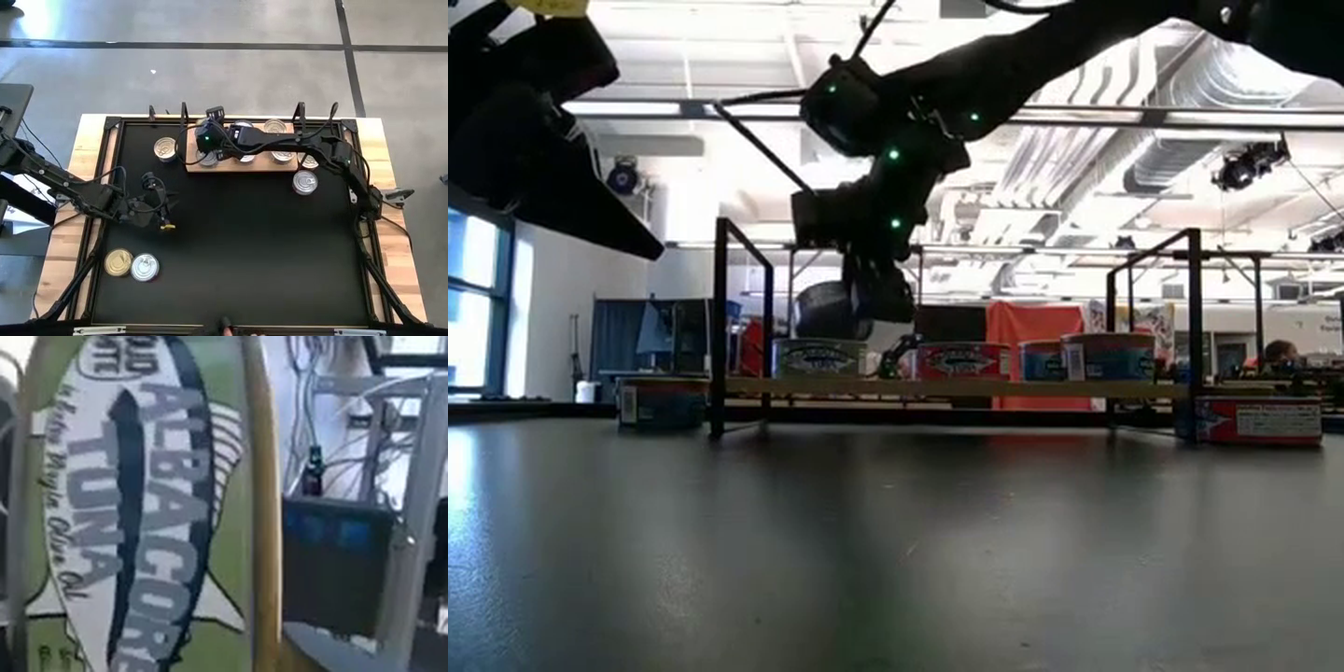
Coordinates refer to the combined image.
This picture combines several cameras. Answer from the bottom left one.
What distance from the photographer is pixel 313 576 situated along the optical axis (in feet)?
8.885

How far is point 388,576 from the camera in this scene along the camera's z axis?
8.592 feet

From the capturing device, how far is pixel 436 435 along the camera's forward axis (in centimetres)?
293.4

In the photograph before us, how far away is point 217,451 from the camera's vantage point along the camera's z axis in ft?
0.304

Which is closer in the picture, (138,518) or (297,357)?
(138,518)

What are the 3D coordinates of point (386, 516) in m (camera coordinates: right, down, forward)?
(0.576, 0.050, 2.639)

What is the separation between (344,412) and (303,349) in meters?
0.601

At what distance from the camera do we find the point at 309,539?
8.926ft

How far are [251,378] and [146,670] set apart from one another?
42 mm

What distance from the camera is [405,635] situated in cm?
267.4

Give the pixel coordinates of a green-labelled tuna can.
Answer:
(134, 535)

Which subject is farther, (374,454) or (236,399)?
(374,454)

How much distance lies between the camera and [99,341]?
0.315 ft

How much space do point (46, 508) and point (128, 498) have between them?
0.011 metres

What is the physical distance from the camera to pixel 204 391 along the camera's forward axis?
95 millimetres

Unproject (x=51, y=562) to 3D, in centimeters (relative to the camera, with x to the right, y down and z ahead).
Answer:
(-2.3, 0.8, 8.8)

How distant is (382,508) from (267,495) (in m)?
2.682

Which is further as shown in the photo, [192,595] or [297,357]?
[297,357]
